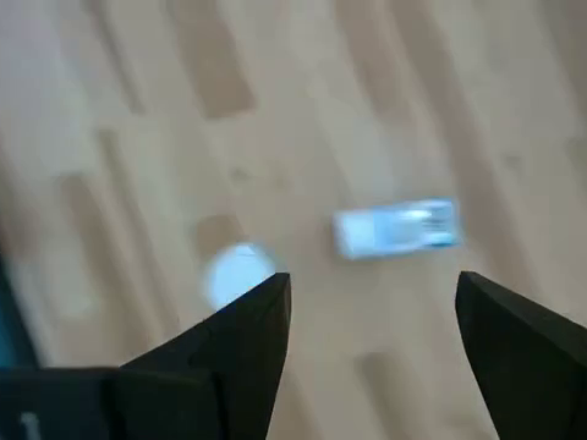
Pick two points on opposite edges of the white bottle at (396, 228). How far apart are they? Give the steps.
True size ≈ 3.6 cm
Endpoints: (393, 203), (400, 253)
Size in the image = √((400 − 393)² + (253 − 203)²) = 50 px
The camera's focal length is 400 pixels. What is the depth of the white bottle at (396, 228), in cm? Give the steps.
Distance = focal length × true size / size in the image = 400 × 3.6 / 50 = 28.8 cm
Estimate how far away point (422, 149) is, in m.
0.338
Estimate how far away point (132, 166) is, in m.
0.324
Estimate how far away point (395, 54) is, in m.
0.340
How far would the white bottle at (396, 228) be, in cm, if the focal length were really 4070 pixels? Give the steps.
Distance = focal length × true size / size in the image = 4070 × 3.6 / 50 = 293.0 cm
